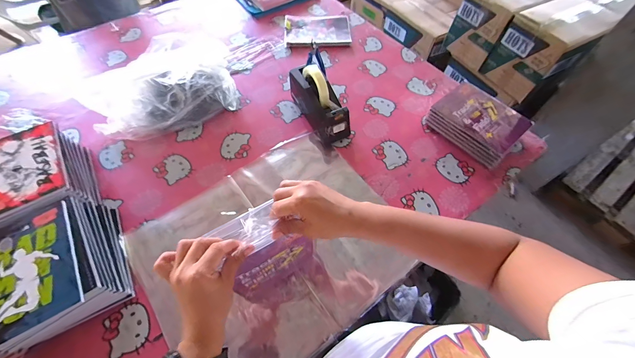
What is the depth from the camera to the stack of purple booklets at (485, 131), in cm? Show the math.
Edge pixels: (440, 99), (511, 149)
Real size parallel to the image plane ≈ 21.8 cm
Size in the image = √((511 - 440)² + (149 - 99)²) = 87 px
Focal length ≈ 280 px
Distance = focal length × real size / size in the image = 280 × 21.8 / 87 = 70.2 cm
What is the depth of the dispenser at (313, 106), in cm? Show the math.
Edge pixels: (295, 68), (343, 139)
Real size parallel to the image plane ≈ 21.3 cm
Size in the image = √((343 - 295)² + (139 - 68)²) = 86 px
Distance = focal length × real size / size in the image = 280 × 21.3 / 86 = 69.3 cm
